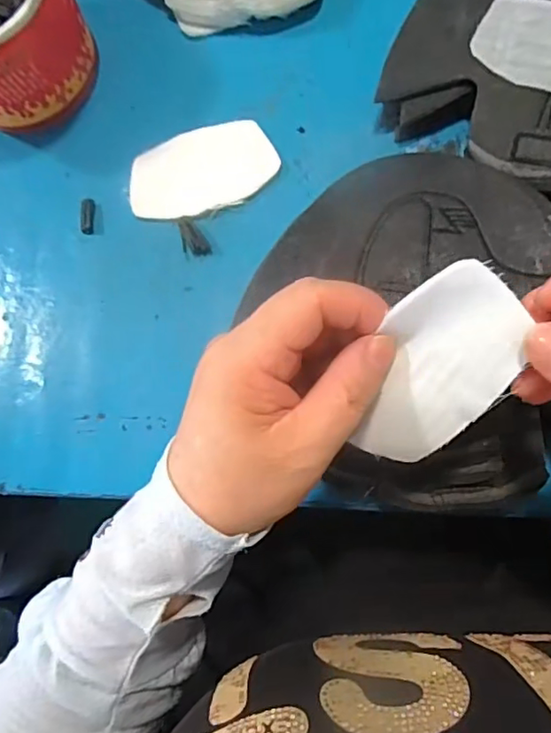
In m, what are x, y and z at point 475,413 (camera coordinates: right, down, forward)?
(0.081, 0.019, 0.218)

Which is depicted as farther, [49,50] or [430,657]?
[49,50]

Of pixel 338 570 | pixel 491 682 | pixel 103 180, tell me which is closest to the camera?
pixel 491 682

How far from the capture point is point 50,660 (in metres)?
0.25

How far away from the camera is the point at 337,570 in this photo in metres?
0.43

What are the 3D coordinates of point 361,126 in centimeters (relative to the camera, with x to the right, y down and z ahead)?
(5.8, -15.7, 37.0)

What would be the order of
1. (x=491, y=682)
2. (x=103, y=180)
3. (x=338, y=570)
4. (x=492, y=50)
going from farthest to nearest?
(x=338, y=570)
(x=103, y=180)
(x=492, y=50)
(x=491, y=682)

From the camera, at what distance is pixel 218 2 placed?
37.7 centimetres

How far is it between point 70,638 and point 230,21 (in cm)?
37.7

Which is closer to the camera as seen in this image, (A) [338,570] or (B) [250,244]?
(B) [250,244]

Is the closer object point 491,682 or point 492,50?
point 491,682

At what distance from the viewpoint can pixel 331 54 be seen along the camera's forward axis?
0.38 meters

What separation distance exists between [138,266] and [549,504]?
29.5 cm

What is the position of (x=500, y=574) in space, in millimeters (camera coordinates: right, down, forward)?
(163, 150, 382)

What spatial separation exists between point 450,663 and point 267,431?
0.11 meters

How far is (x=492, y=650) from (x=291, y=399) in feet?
0.42

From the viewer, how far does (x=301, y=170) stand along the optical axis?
36.9 centimetres

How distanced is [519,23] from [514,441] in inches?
9.74

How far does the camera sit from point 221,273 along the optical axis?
0.37 meters

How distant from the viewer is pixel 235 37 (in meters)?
0.39

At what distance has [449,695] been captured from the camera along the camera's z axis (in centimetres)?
18.9

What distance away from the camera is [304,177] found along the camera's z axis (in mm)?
369

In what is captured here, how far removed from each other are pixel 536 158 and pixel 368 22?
0.15 m
